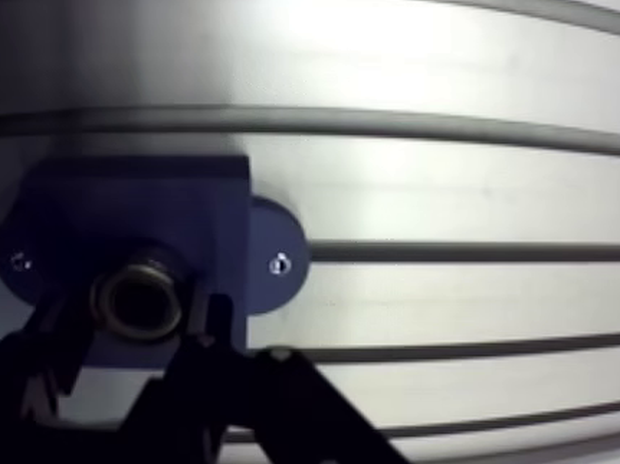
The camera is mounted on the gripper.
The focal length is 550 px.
**Is the spot at pixel column 393, row 82 more in the foreground than the spot at pixel column 324, row 364?**
Yes.

**Estimate the camera's range to the spot at pixel column 415, row 407.**
25.1 cm.

**Of the spot at pixel column 143, row 160 and the spot at pixel column 461, row 209, which lies nearer to the camera?**
The spot at pixel column 143, row 160.

**Tell me the distance from the viewpoint to the spot at pixel column 140, row 130.**
18.3 cm.

**Are the camera and the spot at pixel column 568, row 193 separated by more than 10 cm?**
Yes.

